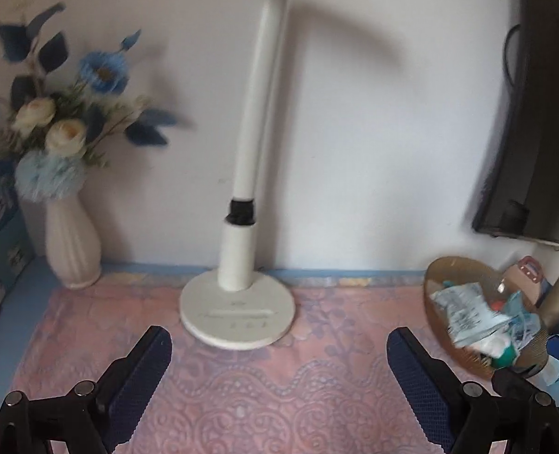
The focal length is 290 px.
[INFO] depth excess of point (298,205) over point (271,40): 16.7 centimeters.
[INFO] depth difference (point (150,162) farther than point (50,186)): 10.8 centimeters.
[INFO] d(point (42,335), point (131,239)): 21.2 centimeters.
